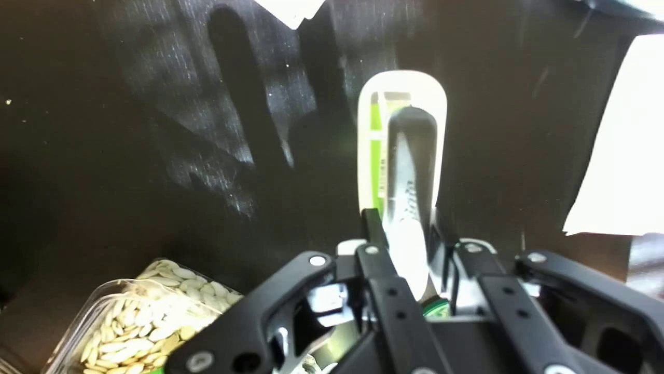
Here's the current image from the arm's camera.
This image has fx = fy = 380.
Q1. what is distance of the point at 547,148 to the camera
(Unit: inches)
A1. 12

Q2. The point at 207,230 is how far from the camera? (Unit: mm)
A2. 313

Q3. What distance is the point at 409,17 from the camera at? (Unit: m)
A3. 0.26

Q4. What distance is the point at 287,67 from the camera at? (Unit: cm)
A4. 26

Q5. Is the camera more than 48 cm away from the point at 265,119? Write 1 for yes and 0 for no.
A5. 0

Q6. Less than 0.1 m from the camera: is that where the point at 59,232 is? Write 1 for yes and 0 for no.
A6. 0

